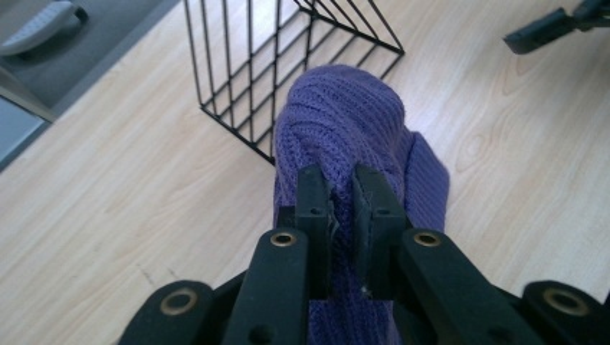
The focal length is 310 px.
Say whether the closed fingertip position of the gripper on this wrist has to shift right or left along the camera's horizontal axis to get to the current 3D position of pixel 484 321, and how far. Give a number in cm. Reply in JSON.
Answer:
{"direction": "right", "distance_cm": 1.8}

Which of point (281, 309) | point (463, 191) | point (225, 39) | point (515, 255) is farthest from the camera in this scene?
point (225, 39)

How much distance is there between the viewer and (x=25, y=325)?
1.053 ft

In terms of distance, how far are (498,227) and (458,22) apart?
237mm

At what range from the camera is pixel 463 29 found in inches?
13.76

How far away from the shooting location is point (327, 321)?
0.307 feet

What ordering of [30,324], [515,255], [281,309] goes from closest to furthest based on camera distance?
[281,309]
[515,255]
[30,324]

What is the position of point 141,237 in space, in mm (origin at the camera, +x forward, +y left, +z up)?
(332, 175, -70)

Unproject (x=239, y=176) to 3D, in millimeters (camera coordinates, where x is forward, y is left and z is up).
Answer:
(335, 71, -4)

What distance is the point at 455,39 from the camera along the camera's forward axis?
0.346 meters

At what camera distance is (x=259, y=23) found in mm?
419

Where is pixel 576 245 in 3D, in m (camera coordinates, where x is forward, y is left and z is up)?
(0.248, -0.216, -0.058)

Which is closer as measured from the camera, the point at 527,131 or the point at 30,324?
the point at 527,131

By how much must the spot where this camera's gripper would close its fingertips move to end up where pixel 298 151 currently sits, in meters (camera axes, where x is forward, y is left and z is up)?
(0.006, 0.012, 0.015)

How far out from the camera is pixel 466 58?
334mm

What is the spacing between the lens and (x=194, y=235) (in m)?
0.320

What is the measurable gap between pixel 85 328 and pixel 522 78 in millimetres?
502

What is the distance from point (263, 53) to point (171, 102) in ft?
0.435

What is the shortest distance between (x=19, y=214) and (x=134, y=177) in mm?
157

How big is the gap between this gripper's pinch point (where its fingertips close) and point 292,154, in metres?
0.021

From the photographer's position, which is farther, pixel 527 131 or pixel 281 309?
pixel 527 131

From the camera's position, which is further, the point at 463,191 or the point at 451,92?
the point at 451,92

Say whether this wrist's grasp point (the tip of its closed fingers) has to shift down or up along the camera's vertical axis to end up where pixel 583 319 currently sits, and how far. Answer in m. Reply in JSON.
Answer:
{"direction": "down", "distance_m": 0.016}

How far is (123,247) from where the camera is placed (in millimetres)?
331

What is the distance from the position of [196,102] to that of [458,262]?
1.248ft

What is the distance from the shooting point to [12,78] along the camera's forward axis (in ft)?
4.524

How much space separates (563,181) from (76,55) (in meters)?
1.830
